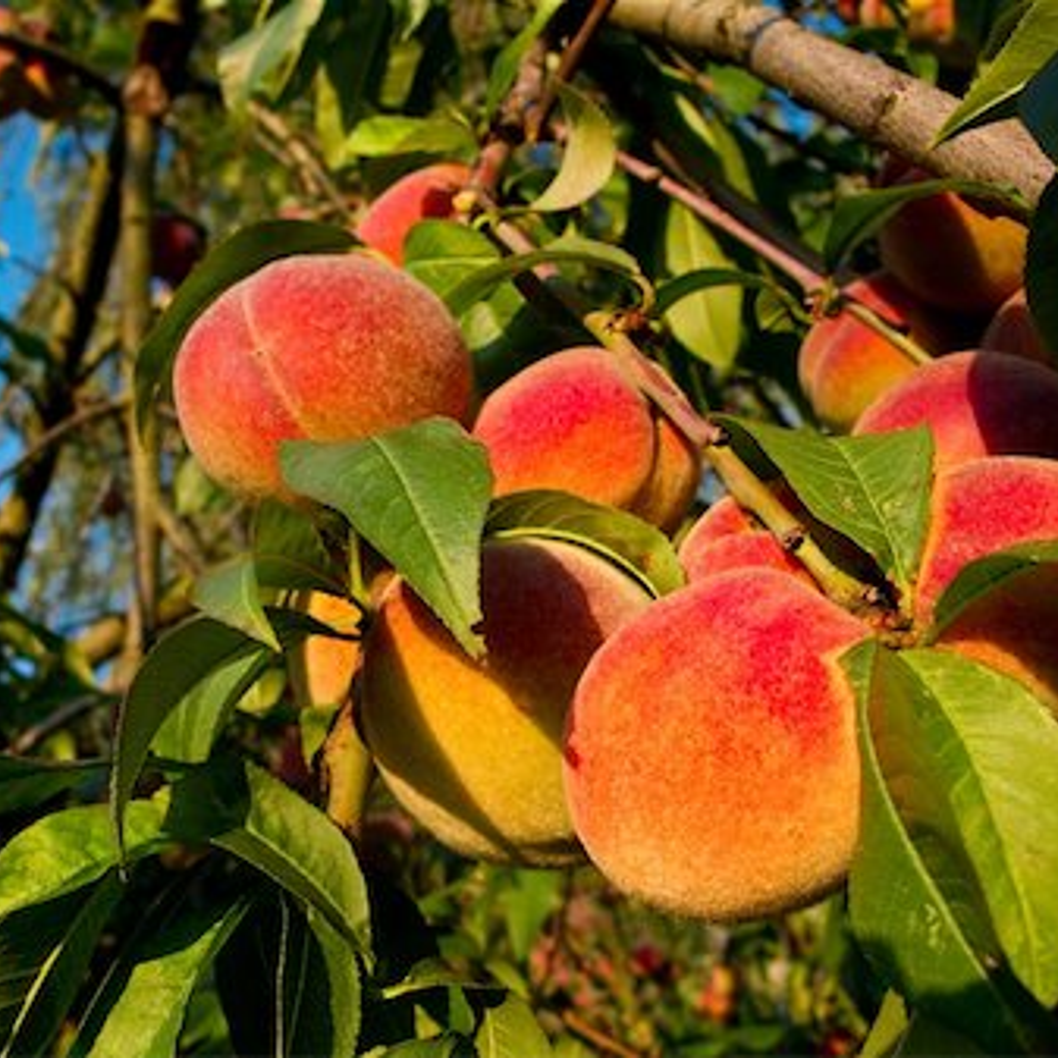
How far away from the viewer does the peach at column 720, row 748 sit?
Approx. 47.6 centimetres
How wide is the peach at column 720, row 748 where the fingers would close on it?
Approx. 6.3 centimetres
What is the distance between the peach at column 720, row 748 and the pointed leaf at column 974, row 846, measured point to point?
Approx. 6.1 centimetres
